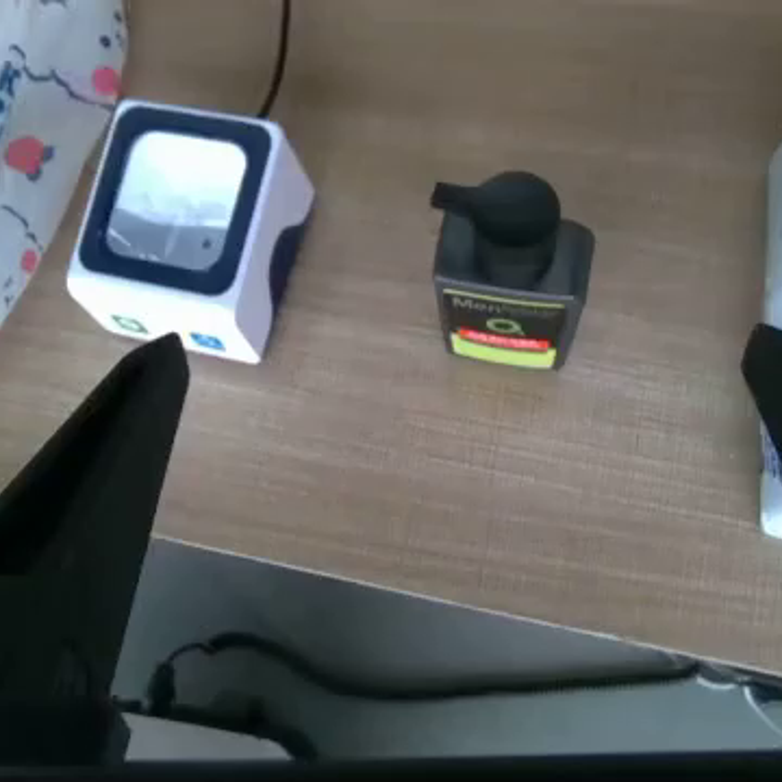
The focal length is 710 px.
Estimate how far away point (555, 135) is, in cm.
44.7
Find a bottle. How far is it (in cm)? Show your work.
Location: (511, 268)
Endpoints: (435, 270), (589, 270)
Apparent size = 589 − 435 = 154 px
Real size ≈ 6.5 cm
Depth = focal length × real size / apparent size = 710 × 6.5 / 154 = 30.0 cm
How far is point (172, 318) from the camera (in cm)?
37.3
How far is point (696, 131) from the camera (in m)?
0.43
